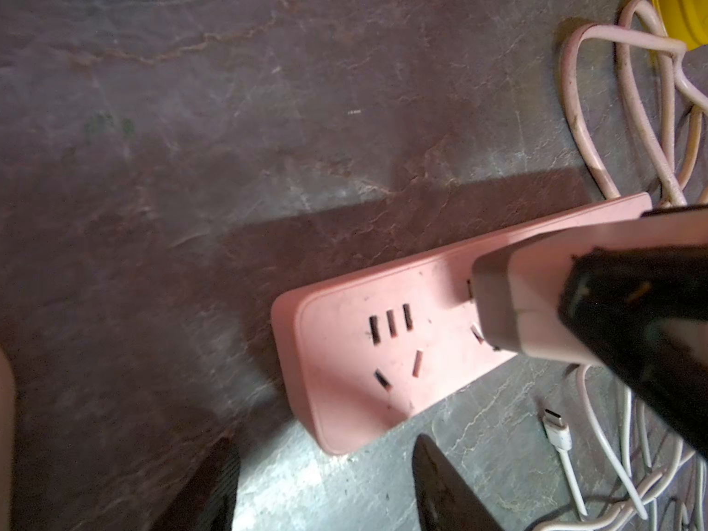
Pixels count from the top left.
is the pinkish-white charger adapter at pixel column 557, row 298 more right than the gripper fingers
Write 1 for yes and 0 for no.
1
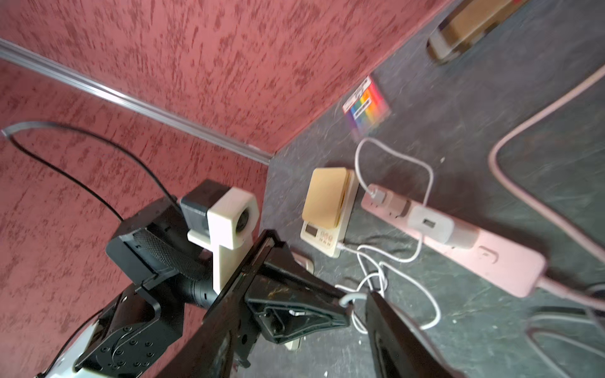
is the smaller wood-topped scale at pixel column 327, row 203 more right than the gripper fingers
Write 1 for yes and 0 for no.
1
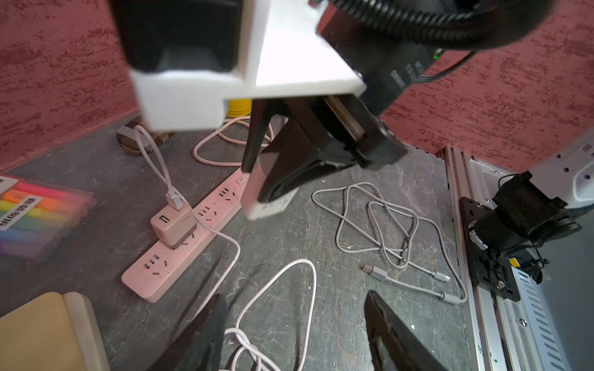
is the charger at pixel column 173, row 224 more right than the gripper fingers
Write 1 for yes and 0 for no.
0
